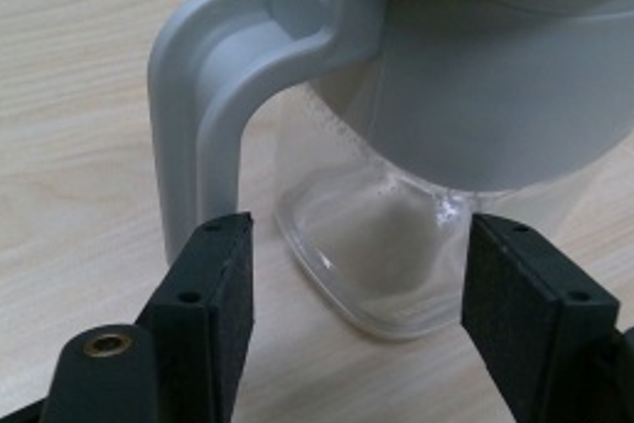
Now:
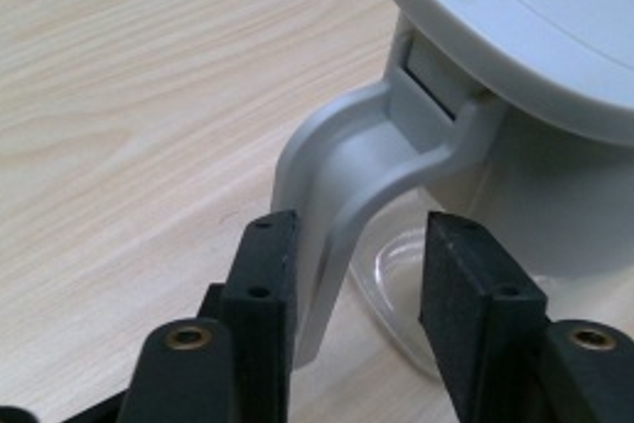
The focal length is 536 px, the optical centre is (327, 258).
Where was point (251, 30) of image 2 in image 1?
hidden
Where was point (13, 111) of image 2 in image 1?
hidden
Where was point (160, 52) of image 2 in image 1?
hidden
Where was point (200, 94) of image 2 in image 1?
hidden
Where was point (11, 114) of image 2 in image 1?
hidden
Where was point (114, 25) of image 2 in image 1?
hidden
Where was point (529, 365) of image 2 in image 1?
on the gripper
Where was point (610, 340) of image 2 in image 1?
on the gripper
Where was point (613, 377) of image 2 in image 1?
on the gripper
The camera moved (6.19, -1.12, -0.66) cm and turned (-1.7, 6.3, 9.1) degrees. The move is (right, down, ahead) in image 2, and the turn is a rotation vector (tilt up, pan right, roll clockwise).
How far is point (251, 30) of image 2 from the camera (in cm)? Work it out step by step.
In image 1: hidden, so can't triangulate
Depth ≈ 26.1 cm
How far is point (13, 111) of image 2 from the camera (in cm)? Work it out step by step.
In image 1: hidden, so can't triangulate
Depth ≈ 21.6 cm
